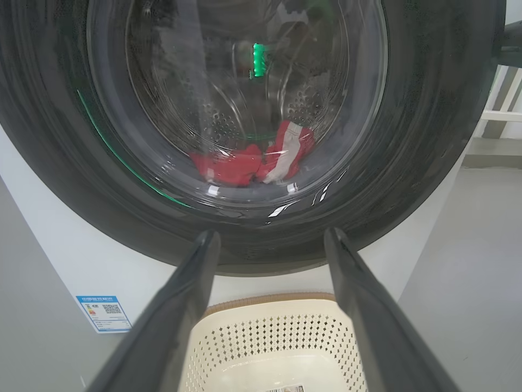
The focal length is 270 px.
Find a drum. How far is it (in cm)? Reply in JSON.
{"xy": [216, 120], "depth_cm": 37.6}
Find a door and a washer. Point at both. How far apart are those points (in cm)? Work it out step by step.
Door: pixel (422, 136), depth ≈ 28.8 cm
Washer: pixel (69, 256), depth ≈ 38.0 cm
Offset in the image plane ≈ 48.8 cm
Depth offset = 38.0 - 28.8 = 9.2 cm
Straight-line distance = √(offset in the image plane² + depth offset²) = √(48.8² + 9.2²) = 49.7 cm
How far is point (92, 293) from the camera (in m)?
0.429
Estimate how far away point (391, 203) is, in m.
0.324
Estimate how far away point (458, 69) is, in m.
0.246
